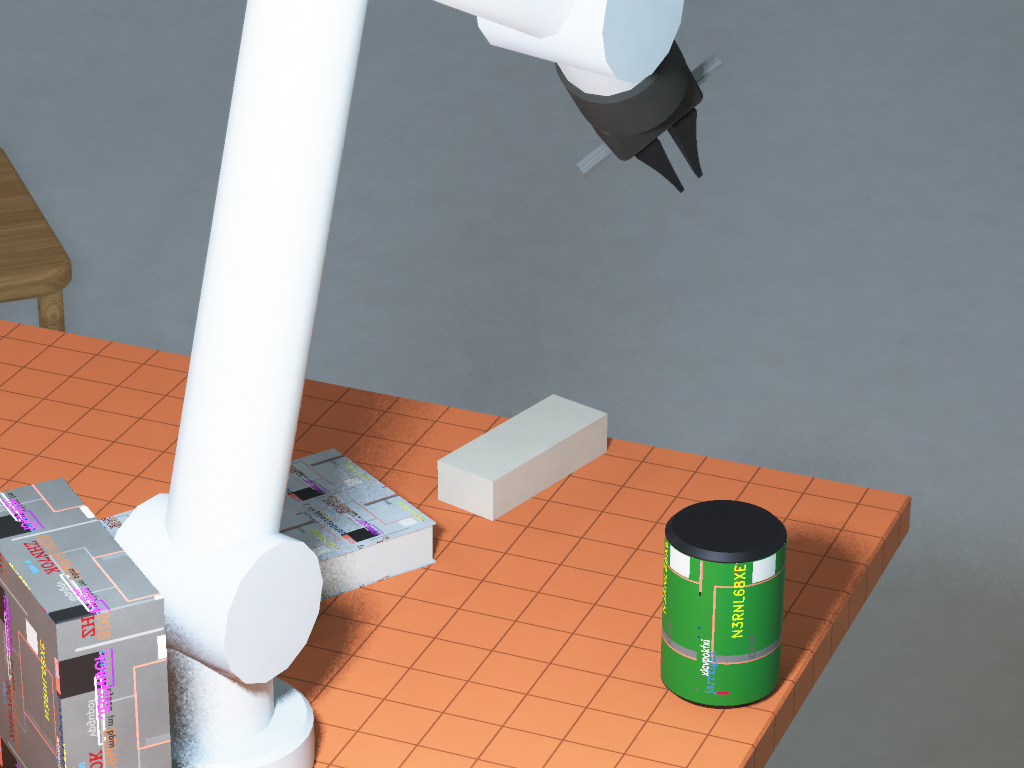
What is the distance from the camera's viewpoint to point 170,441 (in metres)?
2.303

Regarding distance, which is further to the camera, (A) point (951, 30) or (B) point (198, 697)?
(A) point (951, 30)

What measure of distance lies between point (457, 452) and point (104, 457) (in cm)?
25.4

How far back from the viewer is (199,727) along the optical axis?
74.22 inches

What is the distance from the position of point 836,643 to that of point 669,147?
3049 mm

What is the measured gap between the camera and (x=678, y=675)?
6.537ft

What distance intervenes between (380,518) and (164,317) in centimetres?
243.8

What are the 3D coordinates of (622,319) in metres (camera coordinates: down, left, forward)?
(-0.090, -0.154, 4.549)

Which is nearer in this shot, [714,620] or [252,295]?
[252,295]

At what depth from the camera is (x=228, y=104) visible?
5.257 meters

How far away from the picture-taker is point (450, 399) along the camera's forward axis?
170.23 inches

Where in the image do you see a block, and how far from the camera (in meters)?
(522, 457), 2.221 meters

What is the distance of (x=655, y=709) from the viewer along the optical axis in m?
1.993

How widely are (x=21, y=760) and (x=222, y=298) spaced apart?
0.277 meters

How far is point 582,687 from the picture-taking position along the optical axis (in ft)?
6.611

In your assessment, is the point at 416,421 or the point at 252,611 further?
the point at 416,421

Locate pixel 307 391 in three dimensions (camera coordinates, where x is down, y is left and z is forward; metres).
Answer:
(0.005, 0.149, 2.375)

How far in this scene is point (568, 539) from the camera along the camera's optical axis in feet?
7.158
